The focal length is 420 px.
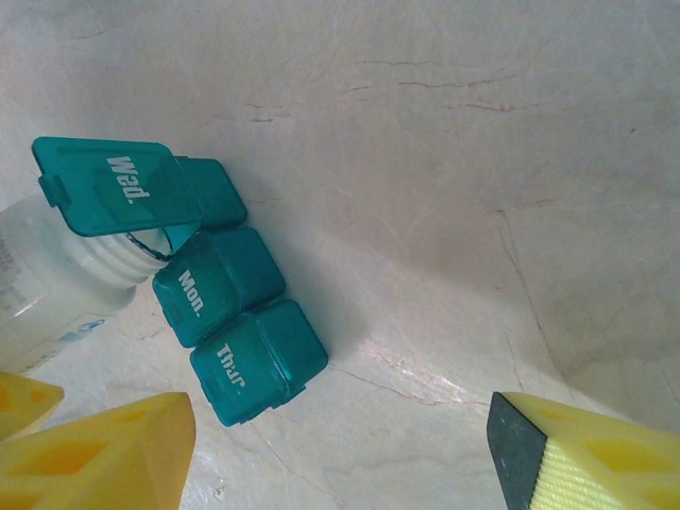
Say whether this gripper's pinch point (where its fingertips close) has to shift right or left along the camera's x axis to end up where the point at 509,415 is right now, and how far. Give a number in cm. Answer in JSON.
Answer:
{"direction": "right", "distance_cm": 3.3}

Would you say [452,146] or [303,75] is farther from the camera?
[303,75]

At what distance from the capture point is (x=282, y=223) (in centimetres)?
14.0

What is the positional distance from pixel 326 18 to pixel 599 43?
0.069 metres

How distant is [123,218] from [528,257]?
4.00 inches

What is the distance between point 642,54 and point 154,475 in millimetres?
122

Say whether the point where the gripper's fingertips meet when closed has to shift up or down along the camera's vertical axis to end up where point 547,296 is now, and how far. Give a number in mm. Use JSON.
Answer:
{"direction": "up", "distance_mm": 25}

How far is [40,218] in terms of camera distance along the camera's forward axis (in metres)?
0.114

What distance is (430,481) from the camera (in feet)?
0.417

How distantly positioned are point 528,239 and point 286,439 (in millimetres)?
116

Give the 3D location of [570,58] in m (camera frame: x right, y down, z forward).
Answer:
(0.050, -0.042, 0.088)

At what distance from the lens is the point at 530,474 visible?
0.075 metres

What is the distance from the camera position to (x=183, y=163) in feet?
0.440

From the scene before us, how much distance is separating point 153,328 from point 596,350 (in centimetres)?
17.8

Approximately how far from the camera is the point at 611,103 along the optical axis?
0.279 feet

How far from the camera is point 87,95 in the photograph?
0.190m

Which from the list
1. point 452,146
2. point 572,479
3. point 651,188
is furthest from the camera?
point 452,146

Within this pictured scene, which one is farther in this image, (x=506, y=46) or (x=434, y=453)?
(x=434, y=453)

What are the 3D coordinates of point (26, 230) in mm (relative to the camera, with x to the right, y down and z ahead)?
(-84, -7, 112)

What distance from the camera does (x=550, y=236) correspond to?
96mm

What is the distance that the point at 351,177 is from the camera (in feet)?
0.401

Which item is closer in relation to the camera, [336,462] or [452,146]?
[452,146]

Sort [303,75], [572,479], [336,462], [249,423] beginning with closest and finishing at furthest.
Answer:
1. [572,479]
2. [303,75]
3. [336,462]
4. [249,423]

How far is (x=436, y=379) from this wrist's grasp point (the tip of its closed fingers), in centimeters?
3.8

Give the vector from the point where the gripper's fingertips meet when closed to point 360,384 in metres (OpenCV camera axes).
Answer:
(0.007, 0.006, 0.042)

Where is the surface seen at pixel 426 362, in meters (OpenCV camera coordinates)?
(0.026, 0.031, 0.120)
